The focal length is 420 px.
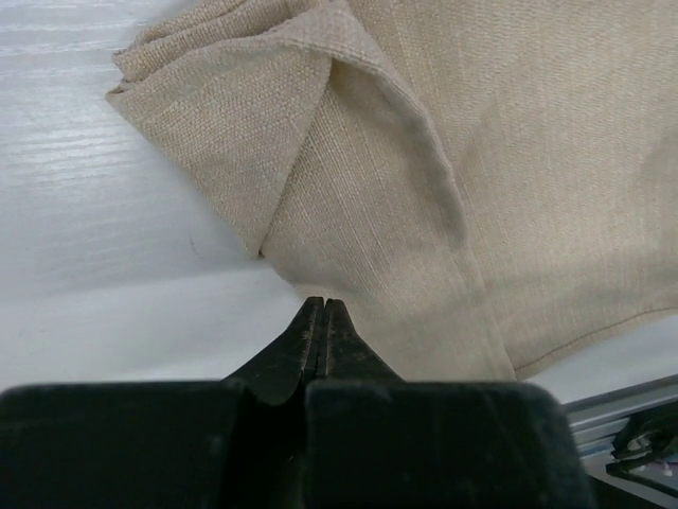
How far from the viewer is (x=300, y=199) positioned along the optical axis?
0.14m

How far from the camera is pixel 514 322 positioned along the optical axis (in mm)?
222

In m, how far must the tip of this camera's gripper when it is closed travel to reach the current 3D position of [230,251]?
0.04

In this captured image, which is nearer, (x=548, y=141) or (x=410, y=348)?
(x=548, y=141)

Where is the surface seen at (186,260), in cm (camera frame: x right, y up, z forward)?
(-5.6, 0.0, 14.9)

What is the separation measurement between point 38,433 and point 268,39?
90 millimetres

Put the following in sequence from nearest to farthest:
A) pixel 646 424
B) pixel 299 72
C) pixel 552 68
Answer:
pixel 299 72 < pixel 552 68 < pixel 646 424

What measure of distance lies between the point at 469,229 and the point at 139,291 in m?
0.13

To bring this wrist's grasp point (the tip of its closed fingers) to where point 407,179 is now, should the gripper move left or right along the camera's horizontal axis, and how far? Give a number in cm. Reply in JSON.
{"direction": "right", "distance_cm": 2.9}

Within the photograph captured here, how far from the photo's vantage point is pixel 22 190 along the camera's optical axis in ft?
0.40

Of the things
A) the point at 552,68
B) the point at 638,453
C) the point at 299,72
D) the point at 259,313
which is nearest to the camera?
the point at 299,72

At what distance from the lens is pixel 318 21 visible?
0.314 ft

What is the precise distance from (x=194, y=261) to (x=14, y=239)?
0.05m

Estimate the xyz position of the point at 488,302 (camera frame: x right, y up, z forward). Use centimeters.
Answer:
(7.3, -2.1, 20.6)

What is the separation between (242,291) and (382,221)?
0.06 m

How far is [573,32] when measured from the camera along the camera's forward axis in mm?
128

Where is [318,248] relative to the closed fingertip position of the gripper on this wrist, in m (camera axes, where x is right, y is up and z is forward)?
(-0.003, 0.020, 0.001)

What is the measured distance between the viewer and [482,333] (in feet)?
0.72

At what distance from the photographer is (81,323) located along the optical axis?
15.4 centimetres

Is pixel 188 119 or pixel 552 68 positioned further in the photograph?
pixel 552 68

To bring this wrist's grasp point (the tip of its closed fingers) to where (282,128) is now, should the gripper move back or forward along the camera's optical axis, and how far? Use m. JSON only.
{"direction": "back", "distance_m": 0.038}

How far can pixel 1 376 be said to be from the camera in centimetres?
16.0

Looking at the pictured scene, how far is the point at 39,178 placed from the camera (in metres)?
0.12

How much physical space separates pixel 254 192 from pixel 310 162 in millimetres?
20

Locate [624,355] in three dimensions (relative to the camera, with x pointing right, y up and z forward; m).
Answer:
(0.195, -0.066, 0.283)

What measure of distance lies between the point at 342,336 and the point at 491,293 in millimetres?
123

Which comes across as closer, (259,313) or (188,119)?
(188,119)
